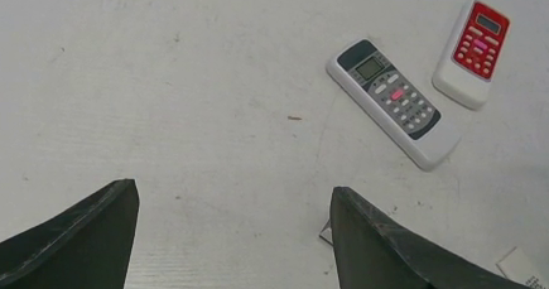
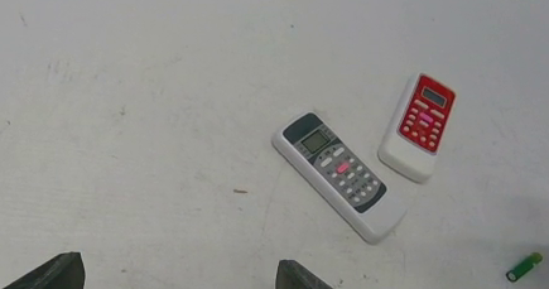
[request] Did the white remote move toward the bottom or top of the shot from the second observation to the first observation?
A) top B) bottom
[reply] A) top
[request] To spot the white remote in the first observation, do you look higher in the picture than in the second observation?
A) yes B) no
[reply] A) yes
